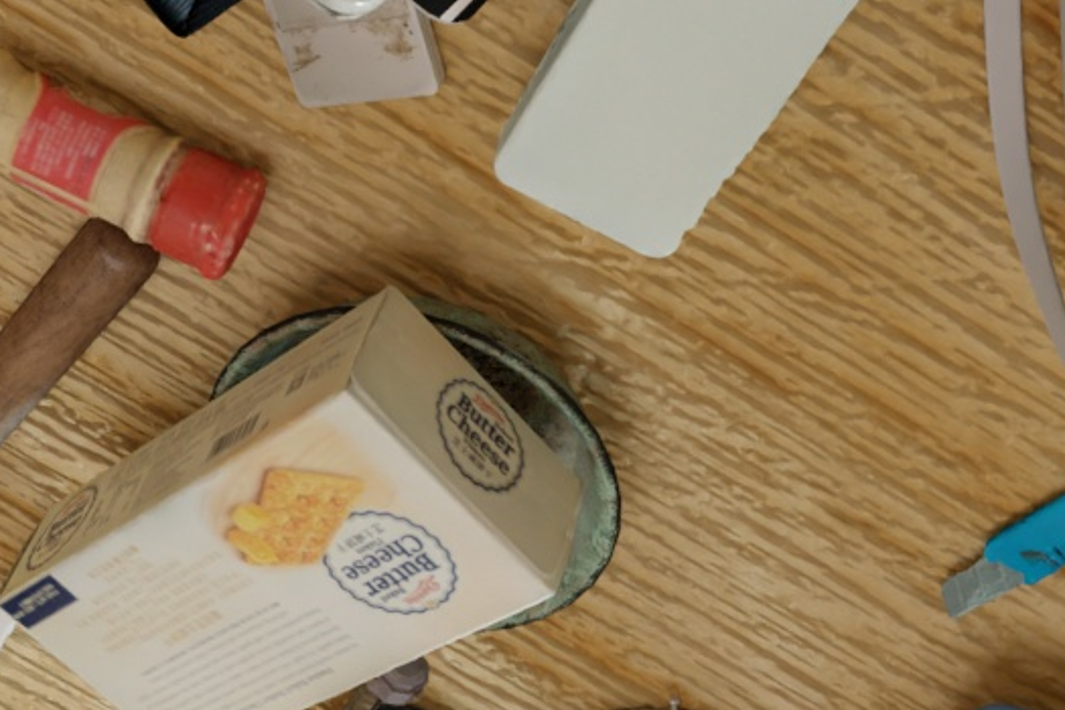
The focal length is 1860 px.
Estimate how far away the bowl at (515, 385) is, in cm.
69.3
